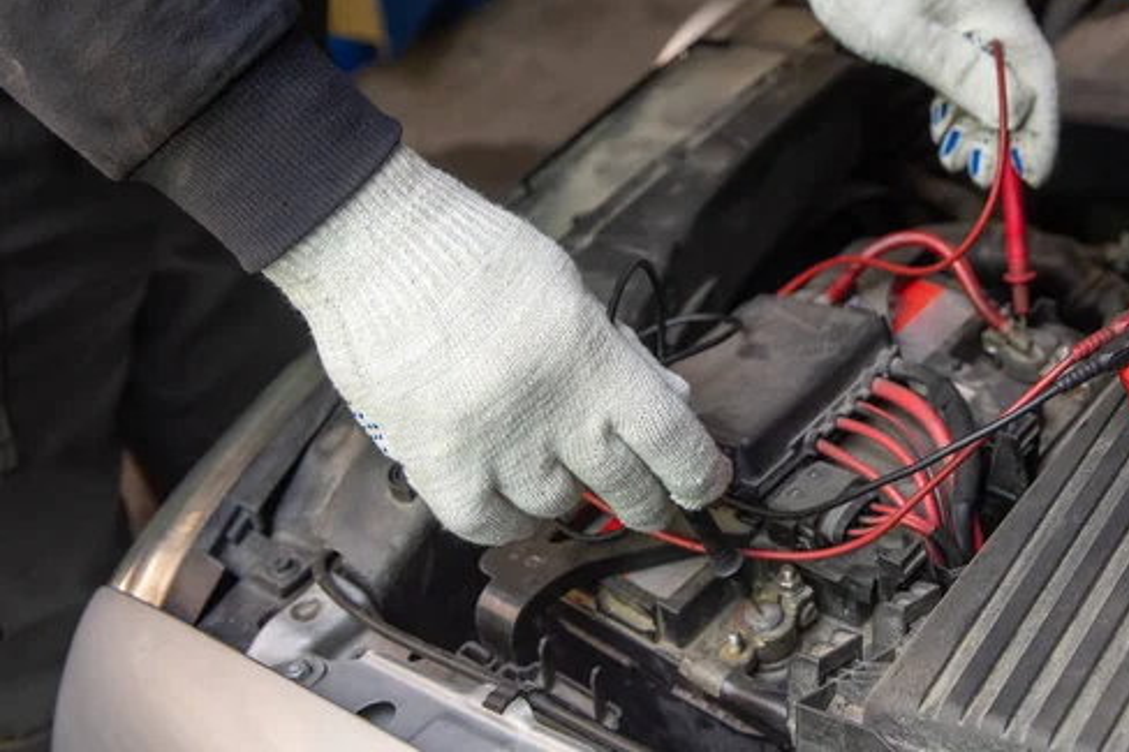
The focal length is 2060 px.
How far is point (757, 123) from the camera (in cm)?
113.7
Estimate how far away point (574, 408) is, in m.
0.840
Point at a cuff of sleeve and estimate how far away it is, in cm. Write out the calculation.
Pixel: (274, 151)
Edge pixels: (183, 209), (364, 96)
Size in pixels = sqrt((364 - 183)^2 + (209 - 96)^2) = 213 px
Real size ≈ 8.6 cm
Depth = focal length * real size / size in pixels = 2060 * 8.6 / 213 = 83.2 cm
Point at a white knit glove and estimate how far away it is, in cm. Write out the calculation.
Pixel: (489, 362)
Edge pixels: (322, 223), (702, 505)
Size in pixels = sqrt((702 - 322)^2 + (505 - 223)^2) = 473 px
Real size ≈ 19.2 cm
Depth = focal length * real size / size in pixels = 2060 * 19.2 / 473 = 83.6 cm
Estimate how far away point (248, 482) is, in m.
1.003
